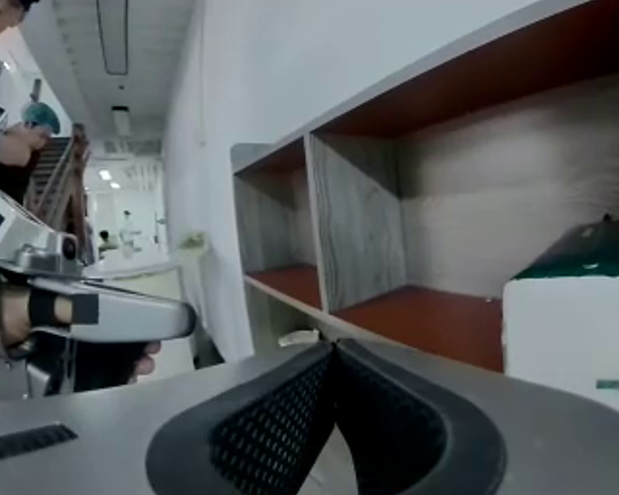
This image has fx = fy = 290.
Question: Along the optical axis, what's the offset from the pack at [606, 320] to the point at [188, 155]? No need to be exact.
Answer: Close to 1.5 m.

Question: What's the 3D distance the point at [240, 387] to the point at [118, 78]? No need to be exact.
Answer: Around 3.0 m.

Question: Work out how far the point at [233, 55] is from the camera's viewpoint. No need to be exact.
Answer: Close to 0.8 m.

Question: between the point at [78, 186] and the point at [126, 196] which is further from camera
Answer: The point at [126, 196] lies farther out.

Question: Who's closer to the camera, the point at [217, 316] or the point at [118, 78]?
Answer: That's the point at [217, 316].

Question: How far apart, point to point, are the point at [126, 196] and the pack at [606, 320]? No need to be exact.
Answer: 4.3 m

